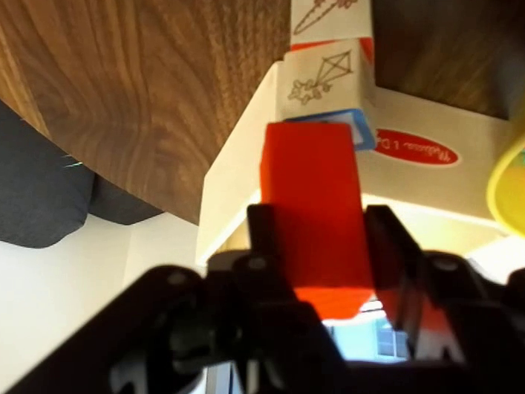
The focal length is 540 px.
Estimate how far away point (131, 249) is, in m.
1.715
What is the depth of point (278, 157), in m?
0.177
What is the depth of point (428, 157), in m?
0.256
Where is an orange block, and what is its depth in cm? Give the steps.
Pixel: (308, 160)
Edges: (301, 121), (327, 318)
Span in pixels = sqrt((327 - 301)^2 + (318 - 121)^2) = 199 px
Real span: about 6.4 cm
Depth = focal length * real span / span in pixels = 540 * 6.4 / 199 = 17.4 cm
